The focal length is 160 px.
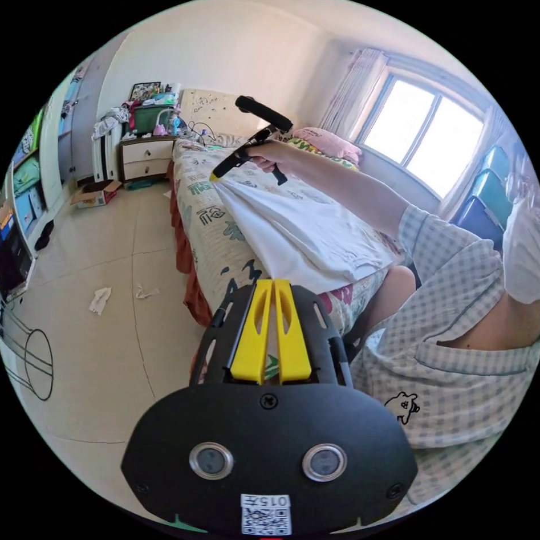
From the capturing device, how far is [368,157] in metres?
1.472

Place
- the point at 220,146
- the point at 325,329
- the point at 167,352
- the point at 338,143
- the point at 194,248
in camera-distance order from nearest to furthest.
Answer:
the point at 325,329, the point at 194,248, the point at 167,352, the point at 220,146, the point at 338,143

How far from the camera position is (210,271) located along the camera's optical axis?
0.293m

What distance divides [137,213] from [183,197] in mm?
877

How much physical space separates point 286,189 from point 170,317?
746 millimetres

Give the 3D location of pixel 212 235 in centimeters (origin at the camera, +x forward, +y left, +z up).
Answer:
(32.3, 12.2, 7.4)

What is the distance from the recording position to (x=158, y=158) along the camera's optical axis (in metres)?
1.068

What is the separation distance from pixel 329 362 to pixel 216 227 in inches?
13.24

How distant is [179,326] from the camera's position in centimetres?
58.7

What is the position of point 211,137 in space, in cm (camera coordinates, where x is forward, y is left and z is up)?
(114.9, 55.3, 125.4)

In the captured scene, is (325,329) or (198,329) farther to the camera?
(198,329)

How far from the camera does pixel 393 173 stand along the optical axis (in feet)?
4.321

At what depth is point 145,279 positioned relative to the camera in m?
0.659

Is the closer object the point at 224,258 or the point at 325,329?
the point at 325,329

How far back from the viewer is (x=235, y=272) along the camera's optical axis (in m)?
0.265

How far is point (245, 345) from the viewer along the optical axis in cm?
7.1

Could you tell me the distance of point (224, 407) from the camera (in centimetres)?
4.1

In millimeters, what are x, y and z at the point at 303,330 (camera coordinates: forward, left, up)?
(78, -17, -31)

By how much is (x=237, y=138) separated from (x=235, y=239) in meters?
1.631

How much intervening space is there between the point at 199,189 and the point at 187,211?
0.102 meters

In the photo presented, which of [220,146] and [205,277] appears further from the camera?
[220,146]

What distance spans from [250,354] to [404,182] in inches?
86.08

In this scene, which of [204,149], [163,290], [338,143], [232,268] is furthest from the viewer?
[338,143]
